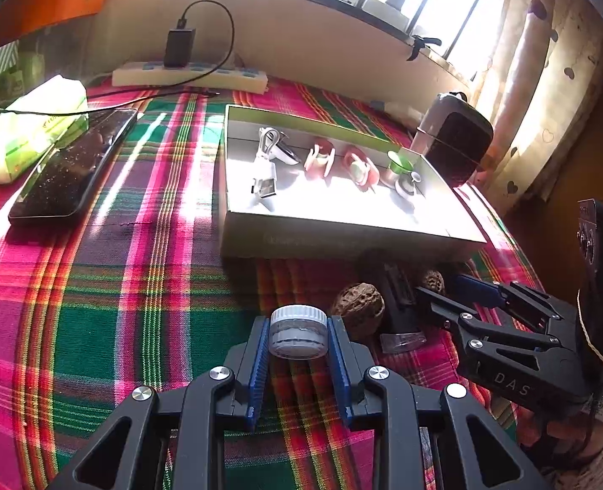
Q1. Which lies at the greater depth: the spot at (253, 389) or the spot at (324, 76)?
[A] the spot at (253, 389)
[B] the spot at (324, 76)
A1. B

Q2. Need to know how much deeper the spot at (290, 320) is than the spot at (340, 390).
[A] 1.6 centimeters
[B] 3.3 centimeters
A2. B

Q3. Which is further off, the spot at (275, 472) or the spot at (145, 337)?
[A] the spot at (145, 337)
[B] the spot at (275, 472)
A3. A

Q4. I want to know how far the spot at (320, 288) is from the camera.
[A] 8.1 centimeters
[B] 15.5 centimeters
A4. B

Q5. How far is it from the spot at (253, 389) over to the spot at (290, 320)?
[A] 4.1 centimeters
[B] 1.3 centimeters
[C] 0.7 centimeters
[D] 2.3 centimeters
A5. A

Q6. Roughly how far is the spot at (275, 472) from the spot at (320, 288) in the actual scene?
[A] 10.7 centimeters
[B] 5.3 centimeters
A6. A

